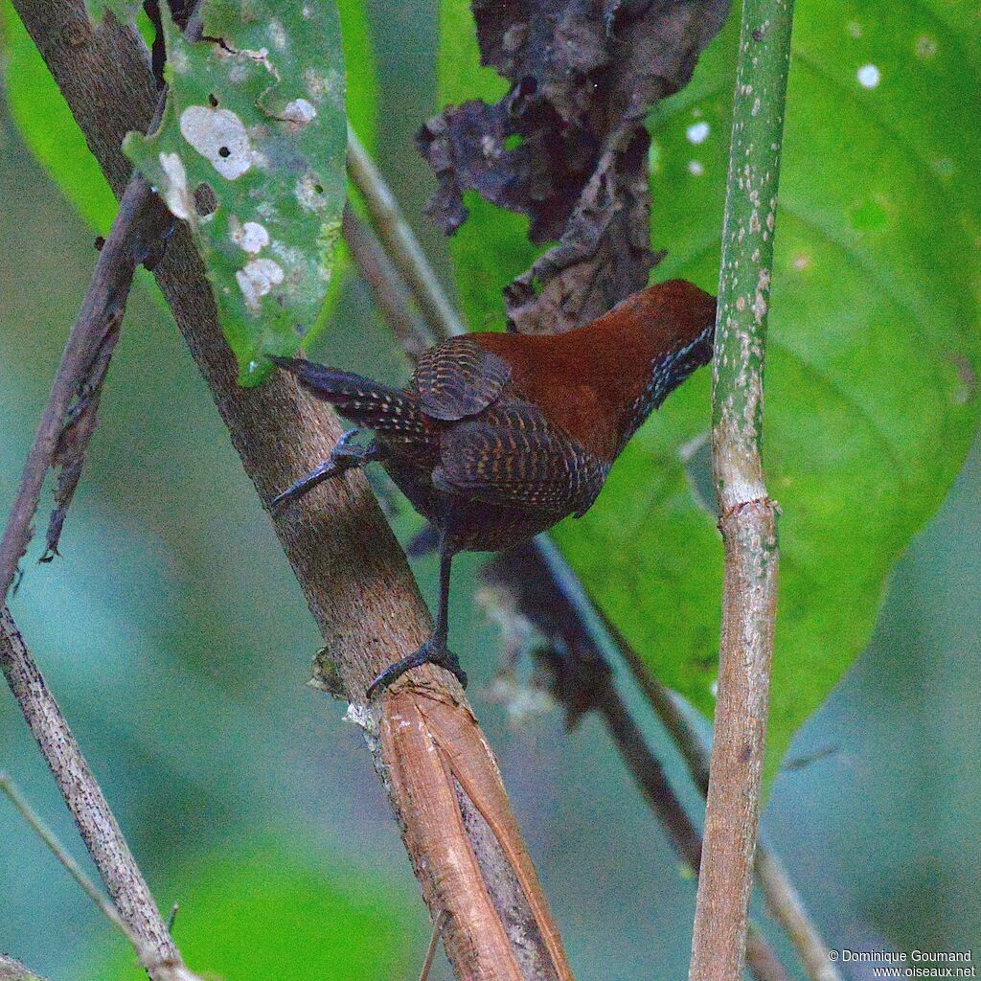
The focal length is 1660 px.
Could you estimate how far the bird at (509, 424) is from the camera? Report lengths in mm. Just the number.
419
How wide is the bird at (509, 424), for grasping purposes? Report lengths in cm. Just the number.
5.3
